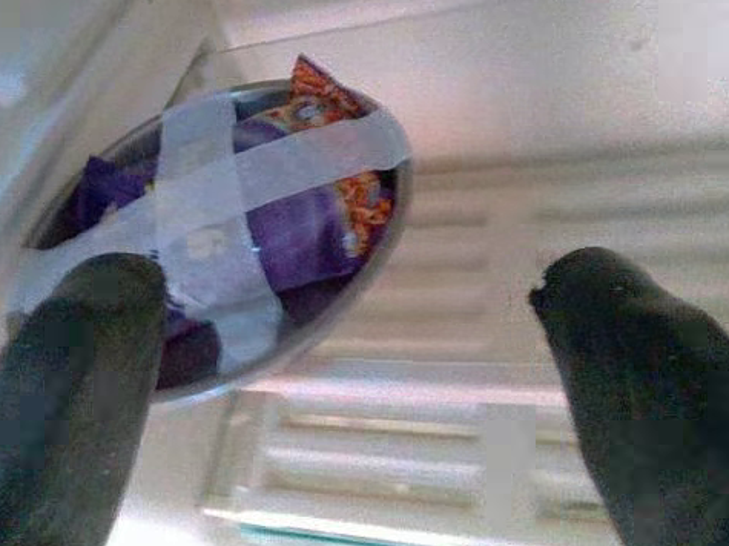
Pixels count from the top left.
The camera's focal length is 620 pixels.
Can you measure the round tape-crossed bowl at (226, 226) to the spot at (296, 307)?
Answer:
Around 3.5cm.
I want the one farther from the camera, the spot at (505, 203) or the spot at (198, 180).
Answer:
It would be the spot at (505, 203).
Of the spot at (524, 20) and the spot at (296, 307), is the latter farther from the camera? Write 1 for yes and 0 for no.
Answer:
0
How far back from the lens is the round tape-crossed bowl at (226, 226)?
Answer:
That's 20.0cm.
